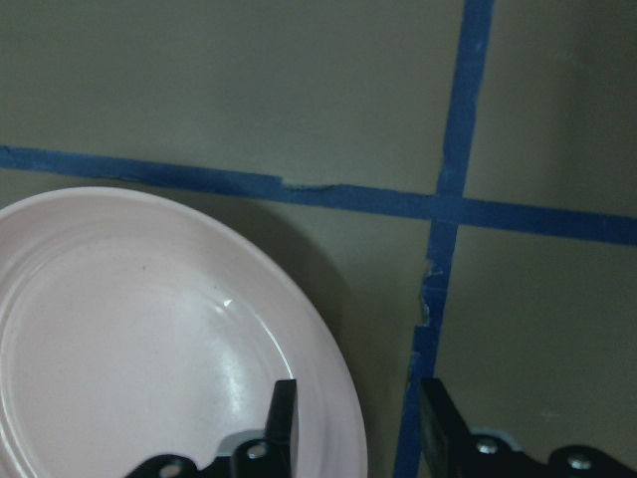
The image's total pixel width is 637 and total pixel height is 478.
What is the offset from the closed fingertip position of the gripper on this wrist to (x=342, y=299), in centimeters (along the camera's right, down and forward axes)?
(-0.4, -3.4, 2.6)

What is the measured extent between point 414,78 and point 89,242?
0.146 metres

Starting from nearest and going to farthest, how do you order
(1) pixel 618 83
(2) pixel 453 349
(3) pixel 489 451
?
(3) pixel 489 451
(1) pixel 618 83
(2) pixel 453 349

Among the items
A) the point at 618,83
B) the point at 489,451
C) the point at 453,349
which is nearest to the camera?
the point at 489,451

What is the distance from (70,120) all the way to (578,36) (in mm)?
197

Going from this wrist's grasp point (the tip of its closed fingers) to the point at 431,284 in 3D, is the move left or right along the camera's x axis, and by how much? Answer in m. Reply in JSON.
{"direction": "right", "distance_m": 0.030}

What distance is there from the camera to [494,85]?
0.162 metres

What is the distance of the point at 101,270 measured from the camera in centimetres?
19.8

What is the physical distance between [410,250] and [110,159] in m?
0.129

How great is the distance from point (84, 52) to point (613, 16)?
19.7cm

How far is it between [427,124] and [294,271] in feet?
0.250

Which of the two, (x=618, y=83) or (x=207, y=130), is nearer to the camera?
(x=618, y=83)

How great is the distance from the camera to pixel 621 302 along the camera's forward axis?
0.167 m

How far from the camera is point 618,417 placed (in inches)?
6.87

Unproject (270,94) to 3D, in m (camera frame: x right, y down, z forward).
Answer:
(-0.020, -0.056, 0.177)

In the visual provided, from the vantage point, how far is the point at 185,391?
0.203 meters

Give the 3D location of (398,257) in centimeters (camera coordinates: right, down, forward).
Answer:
(3.0, 0.6, 17.9)

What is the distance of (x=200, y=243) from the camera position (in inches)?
7.13

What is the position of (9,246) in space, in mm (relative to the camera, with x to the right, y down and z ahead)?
(-130, 2, 192)

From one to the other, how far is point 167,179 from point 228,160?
0.028 metres

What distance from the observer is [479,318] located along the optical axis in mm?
178

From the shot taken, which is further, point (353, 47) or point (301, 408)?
point (301, 408)

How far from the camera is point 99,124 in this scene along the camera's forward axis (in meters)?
0.192

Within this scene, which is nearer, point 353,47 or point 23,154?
point 353,47

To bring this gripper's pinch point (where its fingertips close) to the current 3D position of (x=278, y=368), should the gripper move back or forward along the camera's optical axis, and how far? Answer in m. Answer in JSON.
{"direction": "forward", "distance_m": 0.031}

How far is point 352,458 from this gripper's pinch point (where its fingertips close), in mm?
38

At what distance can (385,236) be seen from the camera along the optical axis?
0.178 metres
